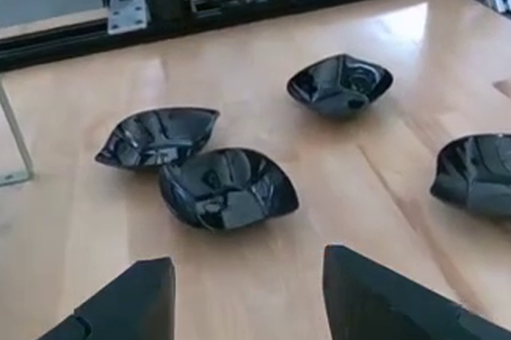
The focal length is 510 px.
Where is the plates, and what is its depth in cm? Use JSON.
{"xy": [228, 187], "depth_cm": 35.8}
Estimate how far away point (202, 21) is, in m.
0.635
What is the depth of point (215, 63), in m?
0.566
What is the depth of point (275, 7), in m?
0.638
